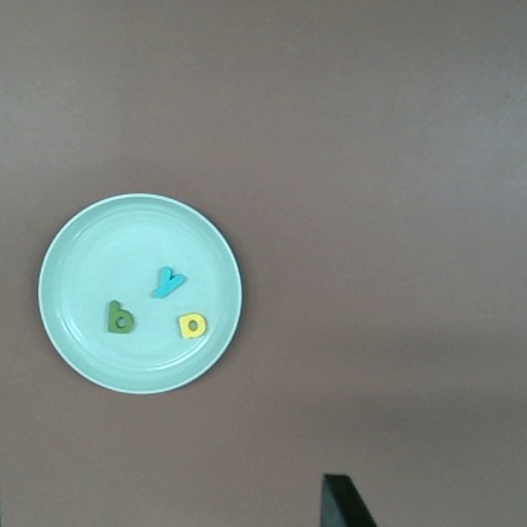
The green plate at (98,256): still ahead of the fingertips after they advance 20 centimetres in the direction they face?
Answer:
Yes
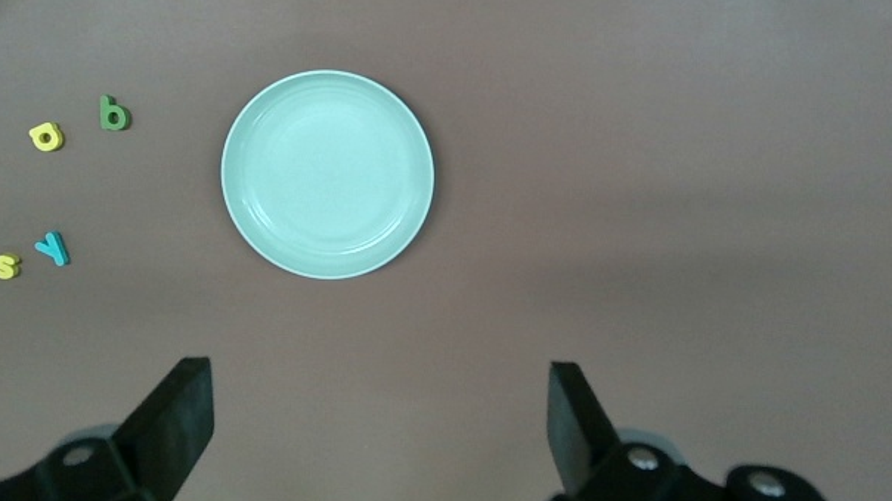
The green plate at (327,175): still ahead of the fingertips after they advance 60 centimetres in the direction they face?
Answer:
No
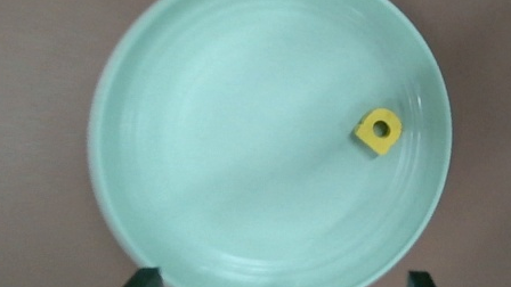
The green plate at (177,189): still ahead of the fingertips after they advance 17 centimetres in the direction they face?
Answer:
No
